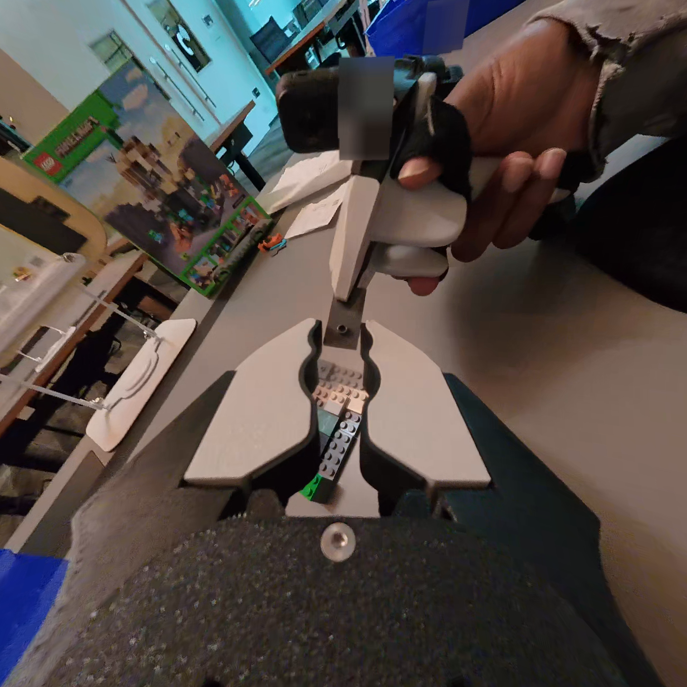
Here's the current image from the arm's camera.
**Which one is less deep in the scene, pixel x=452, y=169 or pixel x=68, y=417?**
The closer one is pixel x=452, y=169.

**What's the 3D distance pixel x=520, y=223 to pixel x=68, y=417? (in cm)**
Somewhere around 383.4cm.

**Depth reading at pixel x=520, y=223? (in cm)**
About 16.4cm from the camera.

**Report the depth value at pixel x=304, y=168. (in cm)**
59.7cm, roughly.

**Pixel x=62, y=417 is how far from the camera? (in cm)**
Approximately 282.5cm.

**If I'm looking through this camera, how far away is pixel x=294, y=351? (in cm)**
The depth is 10.3cm.

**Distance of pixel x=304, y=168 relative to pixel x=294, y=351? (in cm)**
That's roughly 61.8cm.

